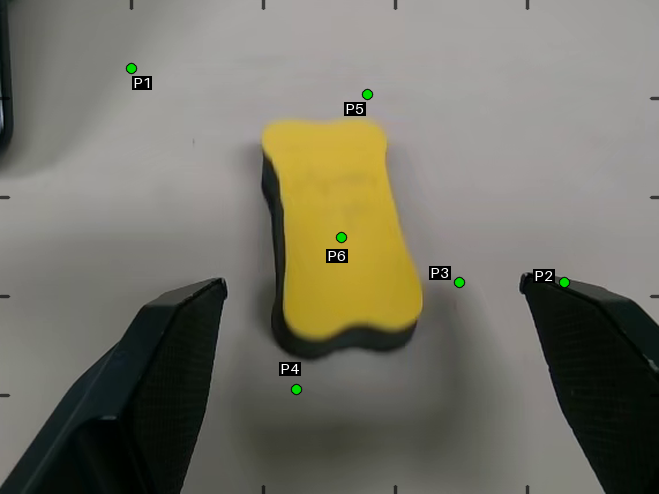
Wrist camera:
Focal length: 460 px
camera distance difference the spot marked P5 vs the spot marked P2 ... 7.6 cm.
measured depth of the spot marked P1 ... 15.8 cm.
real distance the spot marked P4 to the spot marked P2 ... 6.9 cm.
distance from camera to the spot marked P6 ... 12.1 cm.
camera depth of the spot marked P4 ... 11.8 cm.
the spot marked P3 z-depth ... 13.6 cm.
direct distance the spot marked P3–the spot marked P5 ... 7.8 cm.
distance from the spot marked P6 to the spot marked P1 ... 10.1 cm.
